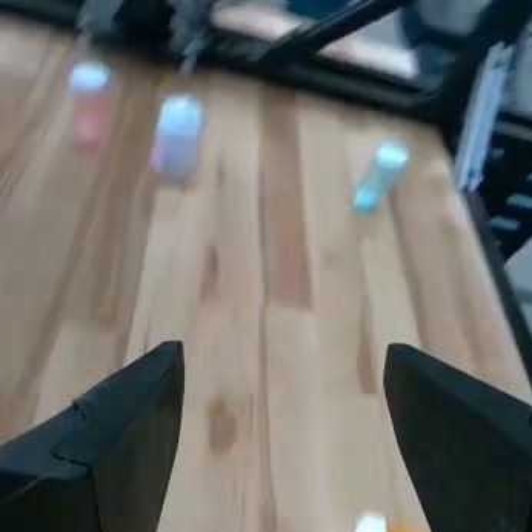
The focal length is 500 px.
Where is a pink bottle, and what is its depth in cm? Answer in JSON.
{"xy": [89, 74], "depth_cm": 38.2}
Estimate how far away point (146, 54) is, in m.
0.525
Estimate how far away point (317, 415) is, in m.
0.329
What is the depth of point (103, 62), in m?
0.502
